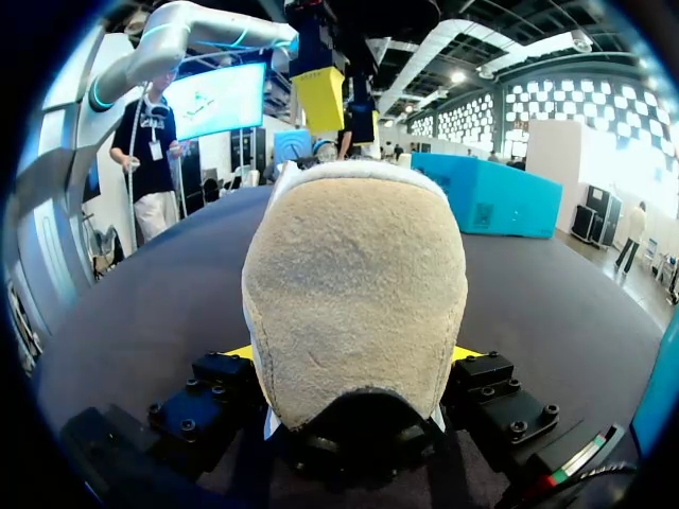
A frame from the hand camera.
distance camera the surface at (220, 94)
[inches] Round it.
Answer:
around 49 inches
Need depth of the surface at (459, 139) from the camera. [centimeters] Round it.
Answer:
around 556 centimeters
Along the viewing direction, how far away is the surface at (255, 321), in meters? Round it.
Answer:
around 0.06 meters
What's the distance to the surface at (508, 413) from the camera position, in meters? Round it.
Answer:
around 0.04 meters
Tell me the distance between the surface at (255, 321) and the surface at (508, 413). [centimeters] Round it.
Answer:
around 8 centimeters
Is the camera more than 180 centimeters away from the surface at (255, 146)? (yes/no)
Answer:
yes
